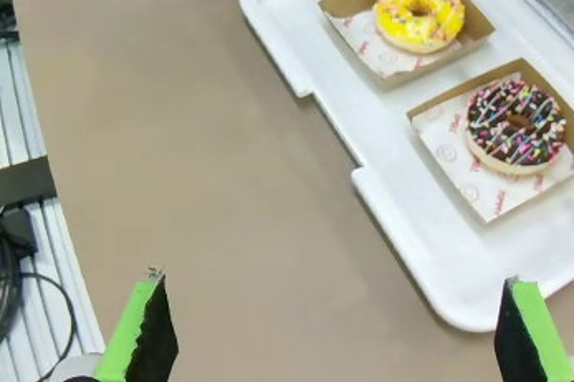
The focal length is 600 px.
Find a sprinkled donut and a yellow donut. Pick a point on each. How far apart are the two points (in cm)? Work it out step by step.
Sprinkled donut: pixel (516, 124), depth ≈ 51.9 cm
Yellow donut: pixel (420, 14), depth ≈ 62.1 cm
Gap across the image ≈ 13.5 cm
Depth gap = 62.1 - 51.9 = 10.2 cm
Distance = sqrt(gap across the image^2 + depth gap^2) = sqrt(13.5^2 + 10.2^2) = 16.9 cm
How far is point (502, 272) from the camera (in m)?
0.47
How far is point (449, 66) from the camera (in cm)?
59.4
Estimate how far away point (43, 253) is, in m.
0.68
